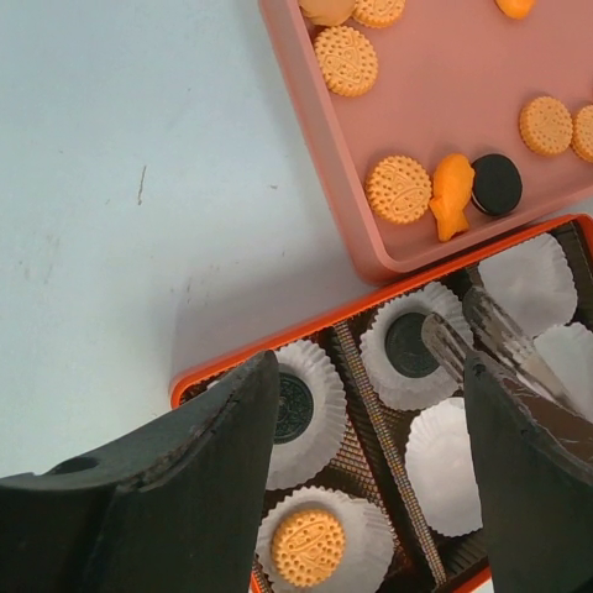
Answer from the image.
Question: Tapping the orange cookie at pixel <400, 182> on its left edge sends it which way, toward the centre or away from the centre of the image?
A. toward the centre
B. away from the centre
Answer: B. away from the centre

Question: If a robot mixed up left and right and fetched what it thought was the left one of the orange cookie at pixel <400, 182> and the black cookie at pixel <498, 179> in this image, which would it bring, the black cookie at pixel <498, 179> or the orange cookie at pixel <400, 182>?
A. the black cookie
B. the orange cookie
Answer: A. the black cookie

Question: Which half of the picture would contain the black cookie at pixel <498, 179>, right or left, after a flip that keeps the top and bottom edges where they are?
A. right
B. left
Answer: B. left

